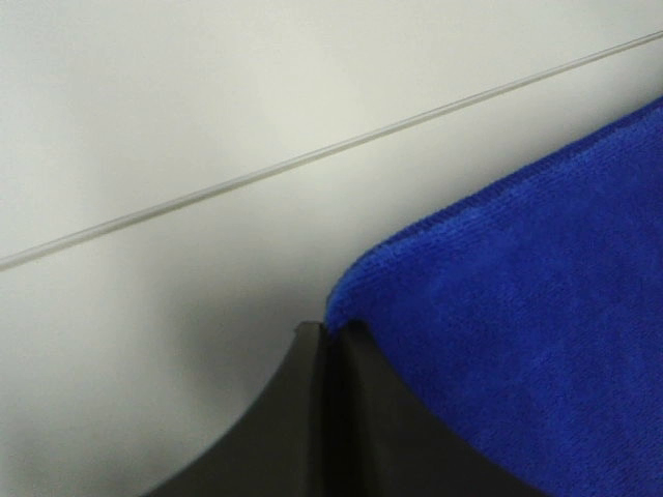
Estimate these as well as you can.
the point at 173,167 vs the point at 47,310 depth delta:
2.9 cm.
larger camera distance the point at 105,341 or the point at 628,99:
The point at 628,99.
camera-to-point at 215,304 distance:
18.4 cm.
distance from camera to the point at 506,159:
23.2 cm.
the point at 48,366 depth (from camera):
16.7 cm.
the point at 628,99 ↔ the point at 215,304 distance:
22.7 cm.
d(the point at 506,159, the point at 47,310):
19.3 cm.
